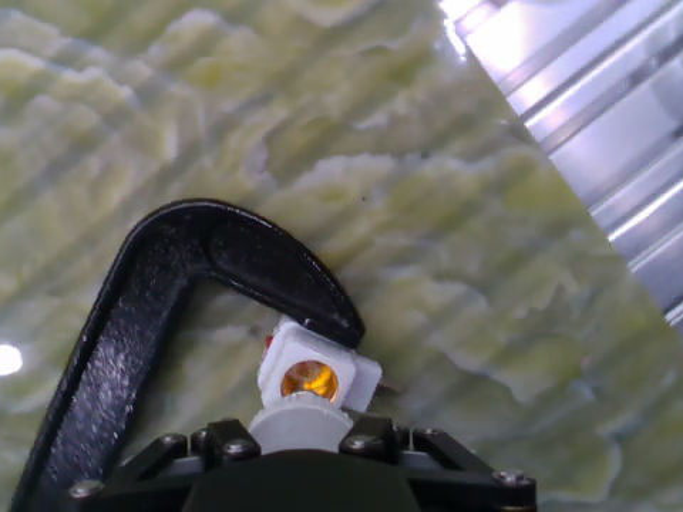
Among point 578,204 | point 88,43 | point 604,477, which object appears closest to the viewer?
point 88,43

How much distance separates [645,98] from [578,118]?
0.120 ft

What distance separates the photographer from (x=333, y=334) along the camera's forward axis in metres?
0.337

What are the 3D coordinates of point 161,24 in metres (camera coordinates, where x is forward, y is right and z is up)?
(0.332, -0.094, 0.121)

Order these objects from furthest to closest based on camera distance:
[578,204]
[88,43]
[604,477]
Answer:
1. [604,477]
2. [578,204]
3. [88,43]

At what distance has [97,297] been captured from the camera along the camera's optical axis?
34.0 cm

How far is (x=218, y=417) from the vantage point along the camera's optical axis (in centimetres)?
36.9

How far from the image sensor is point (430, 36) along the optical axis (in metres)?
0.339

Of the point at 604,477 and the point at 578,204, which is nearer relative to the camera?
the point at 578,204

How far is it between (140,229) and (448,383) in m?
0.192

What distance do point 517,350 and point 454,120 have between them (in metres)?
0.134

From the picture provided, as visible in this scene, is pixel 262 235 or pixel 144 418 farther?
pixel 144 418

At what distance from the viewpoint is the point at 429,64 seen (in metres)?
0.342

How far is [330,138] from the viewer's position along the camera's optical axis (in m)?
0.346

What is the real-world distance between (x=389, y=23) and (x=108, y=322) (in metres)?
0.218

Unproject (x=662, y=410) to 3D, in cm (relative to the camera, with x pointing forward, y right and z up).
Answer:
(38.0, 18.3, -8.8)

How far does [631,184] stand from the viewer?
0.359 meters

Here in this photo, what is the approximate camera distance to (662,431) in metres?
0.382

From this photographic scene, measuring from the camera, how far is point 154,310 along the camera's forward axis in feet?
1.121

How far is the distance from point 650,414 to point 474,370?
0.105 meters

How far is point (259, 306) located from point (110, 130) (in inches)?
4.93

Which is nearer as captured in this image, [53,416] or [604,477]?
[53,416]

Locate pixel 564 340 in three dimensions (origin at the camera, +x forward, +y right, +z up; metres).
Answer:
(0.370, 0.125, -0.048)
